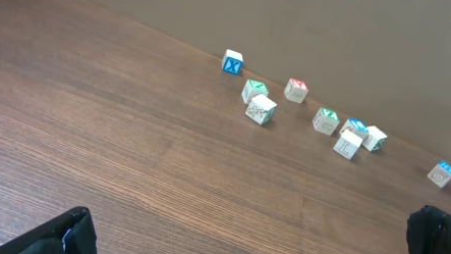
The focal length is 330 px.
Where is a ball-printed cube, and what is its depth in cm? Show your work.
Pixel: (262, 106)
Edges: (254, 119), (268, 98)
Size in the image = √((268 − 254)² + (119 − 98)²) = 25 px
True size ≈ 3.8 cm
Distance = focal length × true size / size in the image = 330 × 3.8 / 25 = 50.2 cm
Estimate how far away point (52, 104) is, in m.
0.343
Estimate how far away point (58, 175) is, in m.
0.276
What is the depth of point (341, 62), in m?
0.595
